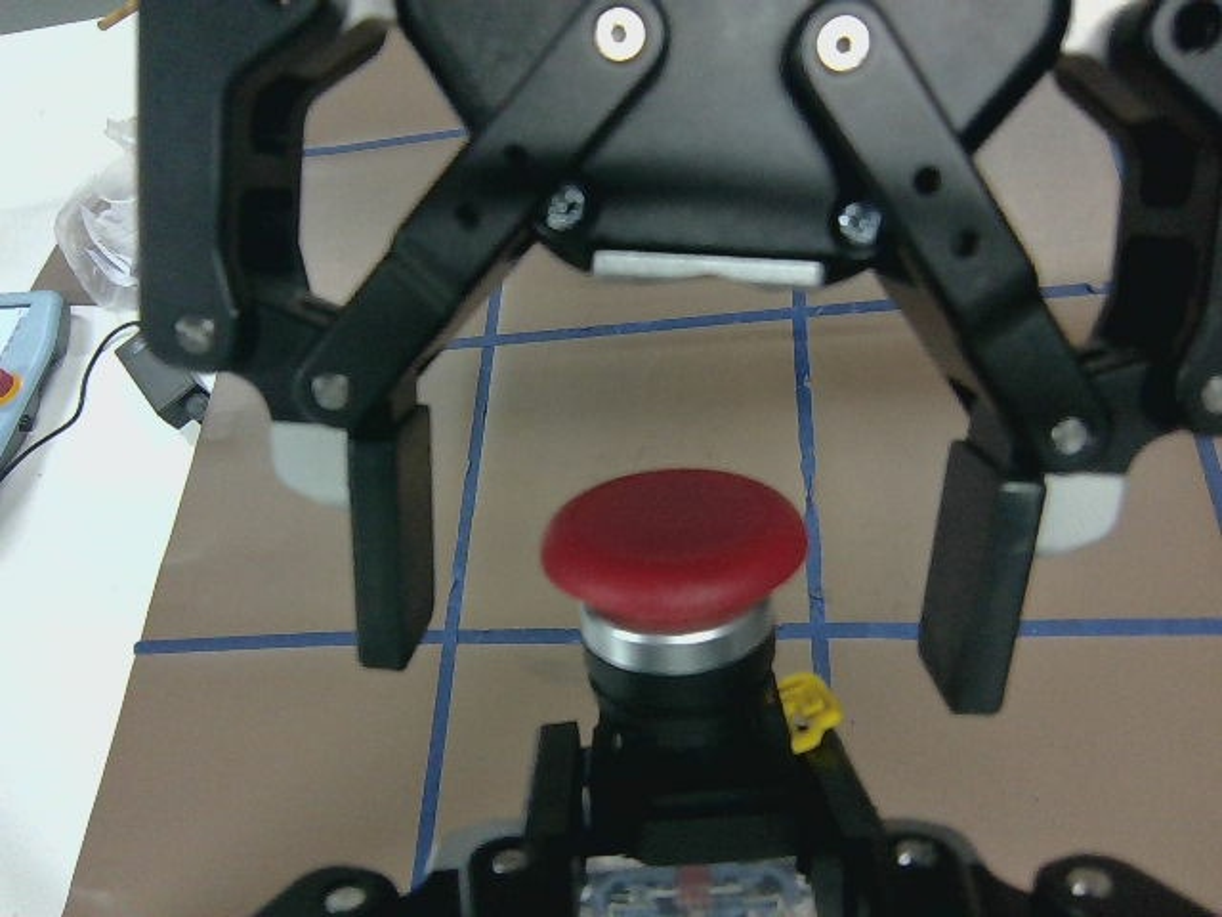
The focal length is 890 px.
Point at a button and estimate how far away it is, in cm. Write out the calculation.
Pixel: (673, 553)
Opposite edges: (543, 552), (804, 552)
Apparent size = 804 − 543 = 261 px
Physical size ≈ 3.9 cm
Distance = focal length × physical size ÷ apparent size = 890 × 3.9 ÷ 261 = 13.3 cm
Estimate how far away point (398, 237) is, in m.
0.11
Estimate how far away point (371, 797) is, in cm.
55.4
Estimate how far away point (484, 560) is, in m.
0.61
